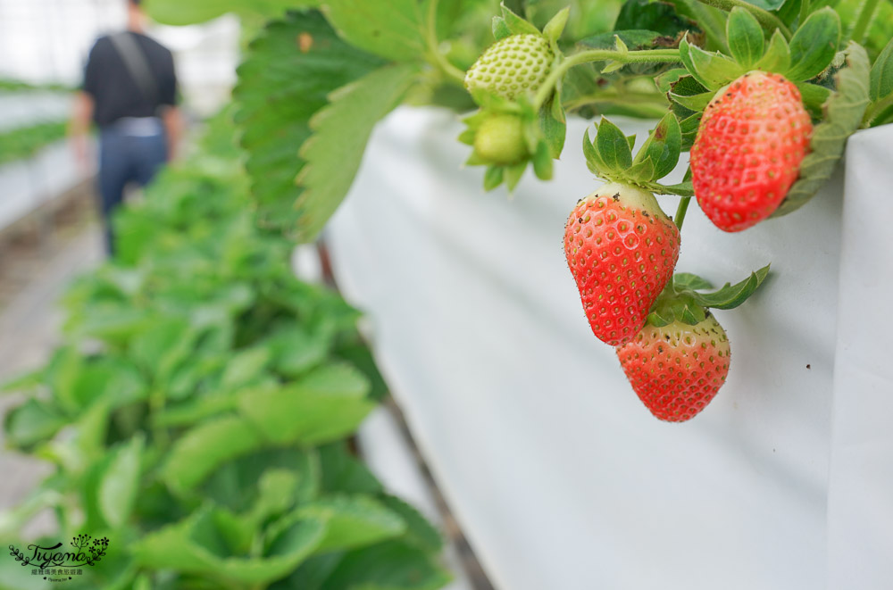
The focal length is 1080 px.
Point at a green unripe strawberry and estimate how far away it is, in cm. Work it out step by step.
Location: (512, 66)
Edges: (465, 85), (551, 51)
Apparent size = √((551 - 465)² + (85 - 51)²) = 92 px
Real size ≈ 2.6 cm
Distance = focal length × real size / apparent size = 1080 × 2.6 / 92 = 30.5 cm
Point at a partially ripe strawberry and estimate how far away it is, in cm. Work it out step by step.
Location: (620, 257)
Edges: (616, 344), (621, 184)
Apparent size = √((621 - 616)² + (344 - 184)²) = 160 px
Real size ≈ 4.3 cm
Distance = focal length × real size / apparent size = 1080 × 4.3 / 160 = 29.0 cm
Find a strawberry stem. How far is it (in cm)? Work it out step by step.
Location: (603, 58)
Edges: (537, 92), (678, 49)
Apparent size = √((678 - 537)² + (92 - 49)²) = 147 px
Real size ≈ 4.0 cm
Distance = focal length × real size / apparent size = 1080 × 4.0 / 147 = 29.4 cm
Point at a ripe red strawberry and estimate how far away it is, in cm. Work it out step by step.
Location: (748, 150)
Edges: (721, 228), (775, 75)
Apparent size = √((775 - 721)² + (228 - 75)²) = 162 px
Real size ≈ 3.7 cm
Distance = focal length × real size / apparent size = 1080 × 3.7 / 162 = 24.7 cm
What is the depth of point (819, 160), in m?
0.250
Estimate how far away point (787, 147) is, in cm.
24.5
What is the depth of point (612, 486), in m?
0.395
